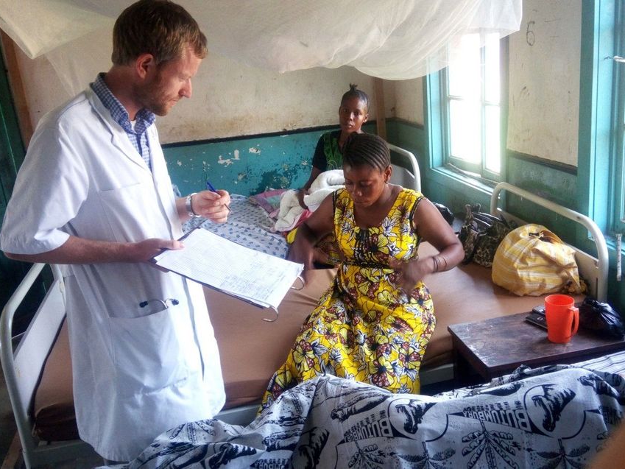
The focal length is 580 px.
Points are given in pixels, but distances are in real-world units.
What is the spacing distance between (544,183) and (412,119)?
186 centimetres

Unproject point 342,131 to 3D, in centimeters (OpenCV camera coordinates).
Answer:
(20, -67, 376)

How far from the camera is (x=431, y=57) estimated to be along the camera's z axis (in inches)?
100

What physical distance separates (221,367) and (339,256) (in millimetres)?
706

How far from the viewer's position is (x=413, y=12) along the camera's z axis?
2205mm

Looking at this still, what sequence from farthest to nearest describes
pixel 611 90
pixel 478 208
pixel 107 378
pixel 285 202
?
pixel 285 202
pixel 478 208
pixel 611 90
pixel 107 378

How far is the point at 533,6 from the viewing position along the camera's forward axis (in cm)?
273

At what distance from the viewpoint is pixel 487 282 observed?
2819 millimetres

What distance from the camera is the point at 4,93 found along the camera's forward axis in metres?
4.07

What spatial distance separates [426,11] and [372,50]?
276 mm

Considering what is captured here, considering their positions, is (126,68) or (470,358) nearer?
(126,68)

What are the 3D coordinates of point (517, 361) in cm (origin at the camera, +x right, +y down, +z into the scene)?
(66, 41, 187)

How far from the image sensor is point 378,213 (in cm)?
229

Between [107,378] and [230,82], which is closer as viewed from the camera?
[107,378]

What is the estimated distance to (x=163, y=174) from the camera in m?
1.74

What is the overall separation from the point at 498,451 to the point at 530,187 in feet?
6.61

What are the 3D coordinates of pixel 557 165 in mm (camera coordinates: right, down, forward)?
(1153, -325, 2732)

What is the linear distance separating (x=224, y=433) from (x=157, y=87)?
93cm

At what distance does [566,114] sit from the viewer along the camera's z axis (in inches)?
103

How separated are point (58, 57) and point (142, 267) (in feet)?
5.41

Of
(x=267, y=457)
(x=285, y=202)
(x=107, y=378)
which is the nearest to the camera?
(x=267, y=457)

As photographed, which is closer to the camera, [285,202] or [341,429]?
[341,429]

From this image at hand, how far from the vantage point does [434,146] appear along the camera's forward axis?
164 inches
